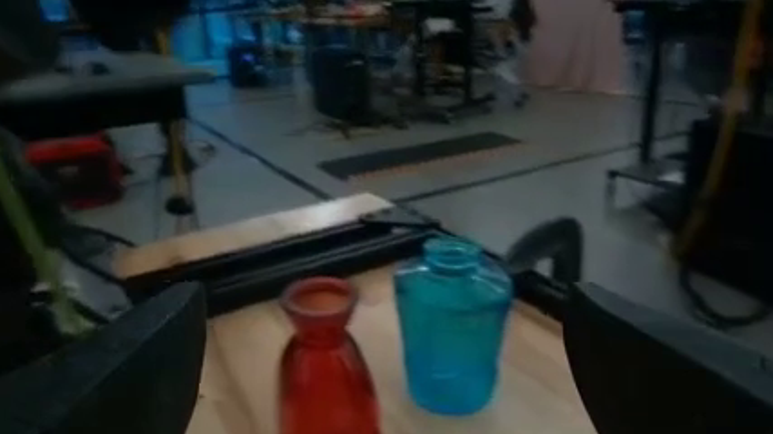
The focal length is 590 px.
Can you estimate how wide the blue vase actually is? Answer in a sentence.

The real-world width of the blue vase is close to 5.9 centimeters.

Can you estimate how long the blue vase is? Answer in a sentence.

The overall length of the blue vase works out to 10.3 centimeters.

